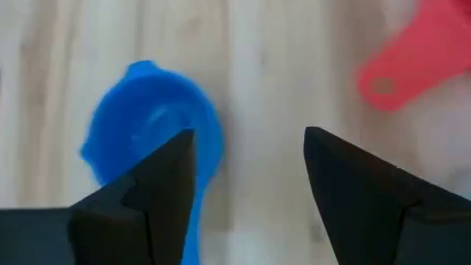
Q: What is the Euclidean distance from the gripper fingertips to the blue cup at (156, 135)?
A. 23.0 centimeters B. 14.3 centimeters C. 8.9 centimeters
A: B.
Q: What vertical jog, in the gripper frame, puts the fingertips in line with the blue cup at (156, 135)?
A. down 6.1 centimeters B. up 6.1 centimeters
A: A.
